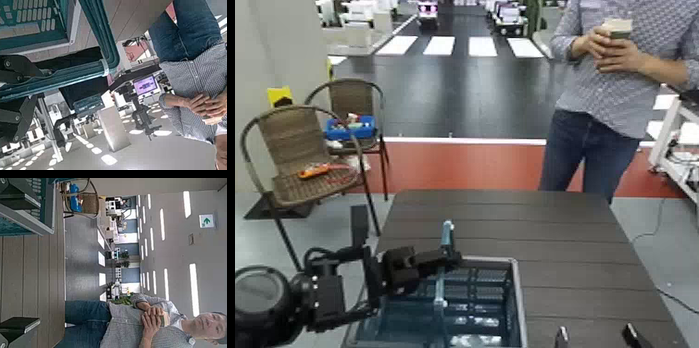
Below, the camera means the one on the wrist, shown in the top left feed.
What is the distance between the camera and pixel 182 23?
969mm

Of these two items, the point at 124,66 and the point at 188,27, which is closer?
the point at 188,27

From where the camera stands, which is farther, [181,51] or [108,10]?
[181,51]

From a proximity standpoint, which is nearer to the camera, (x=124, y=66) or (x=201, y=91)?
(x=201, y=91)

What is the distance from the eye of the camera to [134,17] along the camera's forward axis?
0.660m

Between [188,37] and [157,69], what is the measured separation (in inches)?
51.26

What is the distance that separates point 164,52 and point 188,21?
8.85 inches

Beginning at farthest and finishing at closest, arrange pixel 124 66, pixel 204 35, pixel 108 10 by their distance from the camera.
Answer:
1. pixel 124 66
2. pixel 204 35
3. pixel 108 10

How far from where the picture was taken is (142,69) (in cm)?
215.2

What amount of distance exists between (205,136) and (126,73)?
1.271 meters

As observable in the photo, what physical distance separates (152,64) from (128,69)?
1.498ft

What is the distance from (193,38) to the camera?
0.916 meters

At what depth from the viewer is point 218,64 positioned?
880mm

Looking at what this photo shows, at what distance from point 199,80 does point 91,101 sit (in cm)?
177.6

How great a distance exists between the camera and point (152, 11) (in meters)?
0.674

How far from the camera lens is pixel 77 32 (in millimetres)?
609

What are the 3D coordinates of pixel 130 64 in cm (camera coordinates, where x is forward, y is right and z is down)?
(204.1, 21.6, -26.6)

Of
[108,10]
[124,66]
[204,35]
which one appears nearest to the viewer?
[108,10]

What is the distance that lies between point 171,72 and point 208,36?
0.953ft

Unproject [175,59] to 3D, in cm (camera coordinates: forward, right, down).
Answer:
(100.3, 39.6, -16.6)

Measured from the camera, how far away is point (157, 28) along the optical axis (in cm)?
103.2

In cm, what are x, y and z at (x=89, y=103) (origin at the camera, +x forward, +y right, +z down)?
(244.3, -38.1, 30.1)

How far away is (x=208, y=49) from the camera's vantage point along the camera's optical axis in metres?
0.865
